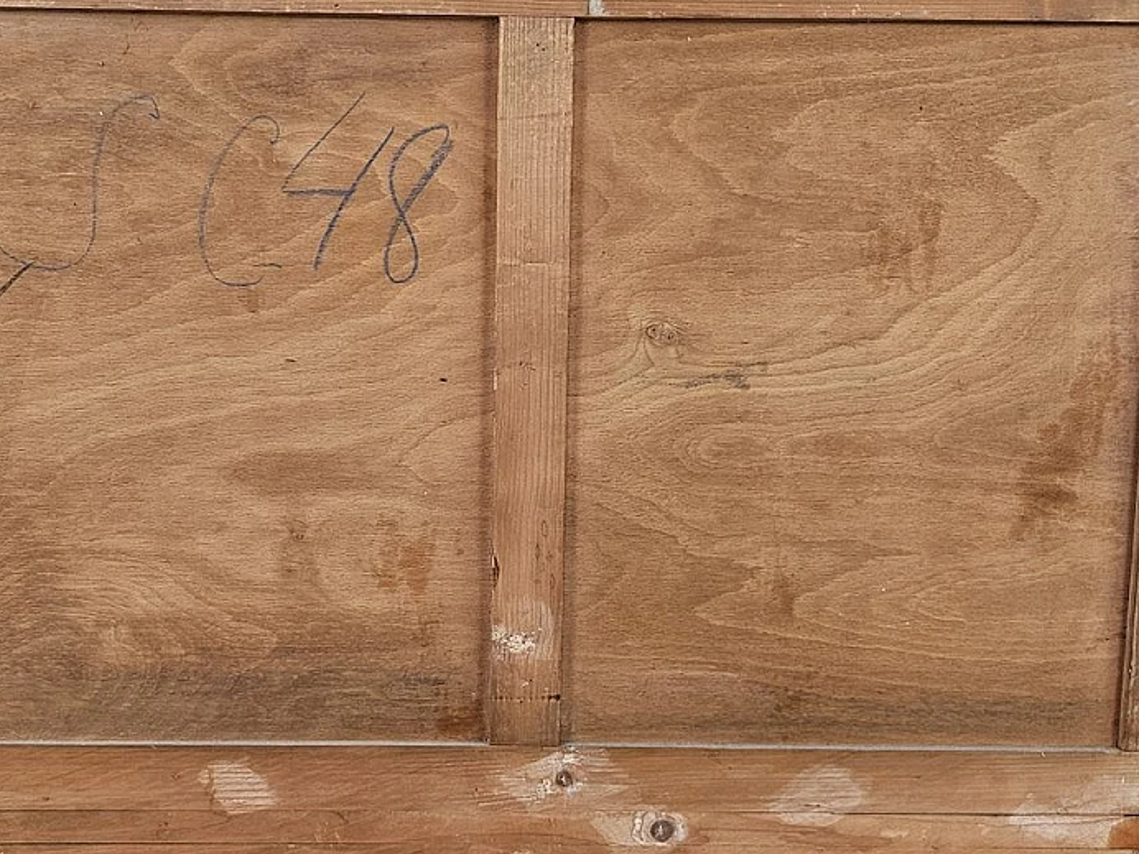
Question: How far does the camera sit from the wooden frame border at (542, 5), in mm?
Answer: 1122 millimeters, roughly.

